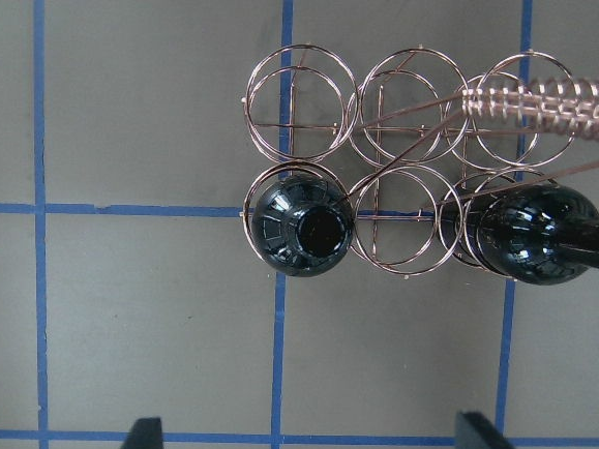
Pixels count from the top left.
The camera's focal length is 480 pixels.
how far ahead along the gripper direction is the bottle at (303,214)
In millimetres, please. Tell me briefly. The bottle at (303,214) is 78 mm ahead.
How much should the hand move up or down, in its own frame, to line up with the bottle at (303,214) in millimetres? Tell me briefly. Target offset 68 mm up.
